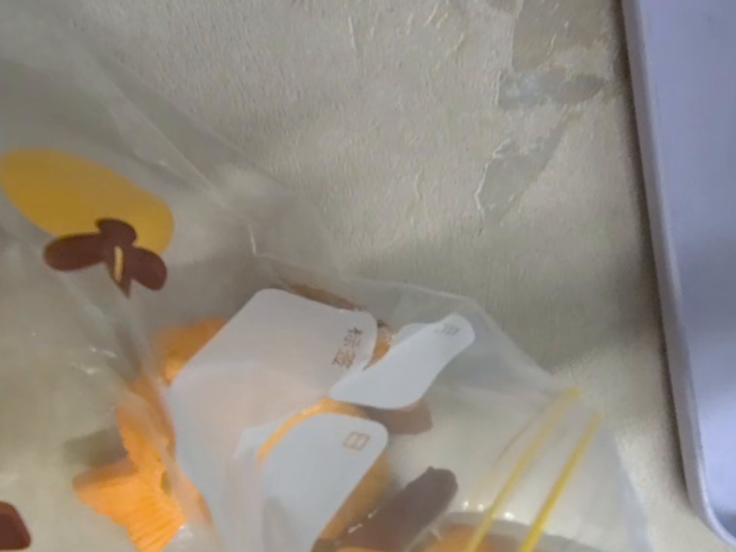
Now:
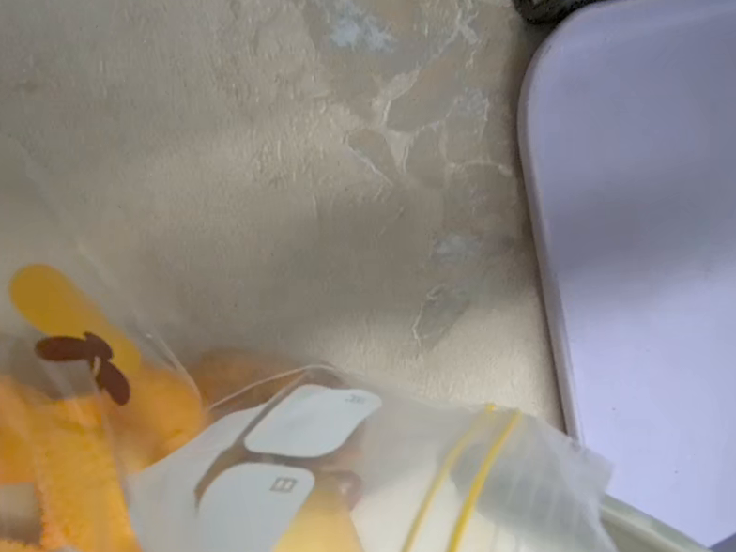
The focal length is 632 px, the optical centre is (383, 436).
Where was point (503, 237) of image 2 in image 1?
[589, 76]
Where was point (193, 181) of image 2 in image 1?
out of view
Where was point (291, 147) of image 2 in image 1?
out of view
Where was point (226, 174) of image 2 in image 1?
out of view
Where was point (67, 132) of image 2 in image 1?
out of view
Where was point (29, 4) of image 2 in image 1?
out of view
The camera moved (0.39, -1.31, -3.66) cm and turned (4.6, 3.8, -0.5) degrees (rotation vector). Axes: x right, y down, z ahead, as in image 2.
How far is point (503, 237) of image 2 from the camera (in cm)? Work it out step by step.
Same point in image 1: (589, 76)
Lens distortion: small, but non-square pixels can throw off triangulation
Depth by eye ≈ 22.4 cm
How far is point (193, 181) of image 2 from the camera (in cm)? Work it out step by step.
Same point in image 1: out of view, so can't triangulate
Depth by eye ≈ 18.6 cm
